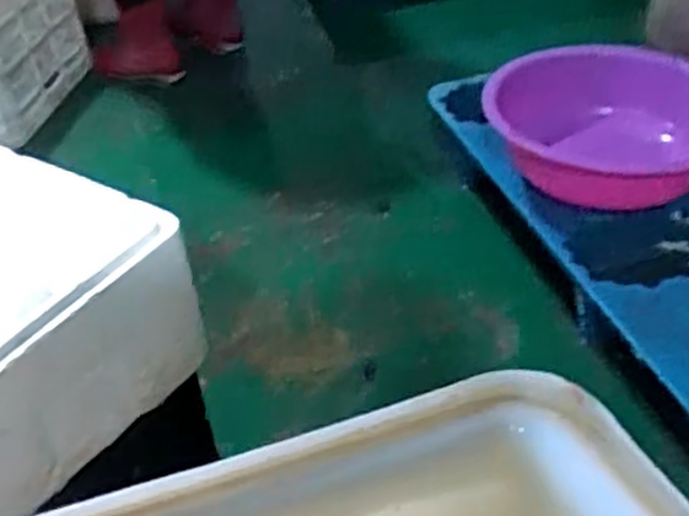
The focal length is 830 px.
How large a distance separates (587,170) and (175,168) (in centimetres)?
74.1

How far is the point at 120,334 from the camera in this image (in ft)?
2.35

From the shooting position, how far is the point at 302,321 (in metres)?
1.23

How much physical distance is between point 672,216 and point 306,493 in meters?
0.77

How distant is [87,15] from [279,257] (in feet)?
2.95

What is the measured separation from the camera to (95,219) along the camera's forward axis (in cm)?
80.5

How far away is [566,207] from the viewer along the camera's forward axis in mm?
1129

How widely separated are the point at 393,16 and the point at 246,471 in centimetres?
175.4

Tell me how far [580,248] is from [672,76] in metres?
0.28

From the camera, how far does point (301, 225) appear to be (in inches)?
51.12

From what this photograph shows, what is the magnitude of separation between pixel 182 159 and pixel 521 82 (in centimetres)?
62.2

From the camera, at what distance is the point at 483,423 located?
0.49 m

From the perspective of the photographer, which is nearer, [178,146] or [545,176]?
[545,176]

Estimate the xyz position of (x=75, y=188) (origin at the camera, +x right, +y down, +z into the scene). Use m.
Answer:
(-0.262, -0.068, 0.806)

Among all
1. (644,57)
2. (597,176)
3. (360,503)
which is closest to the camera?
(360,503)

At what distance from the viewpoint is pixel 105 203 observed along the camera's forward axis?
790 millimetres

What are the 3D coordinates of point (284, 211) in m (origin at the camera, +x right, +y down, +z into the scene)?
(-0.097, -0.074, 1.337)

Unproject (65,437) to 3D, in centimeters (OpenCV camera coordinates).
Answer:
(-24.2, 15.6, 71.4)

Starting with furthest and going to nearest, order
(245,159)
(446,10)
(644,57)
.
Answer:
(446,10) > (245,159) > (644,57)

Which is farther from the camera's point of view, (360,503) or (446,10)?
(446,10)

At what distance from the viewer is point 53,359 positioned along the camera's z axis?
0.68 m

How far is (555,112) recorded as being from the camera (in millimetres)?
1227

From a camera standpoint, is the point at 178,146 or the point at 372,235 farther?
the point at 178,146
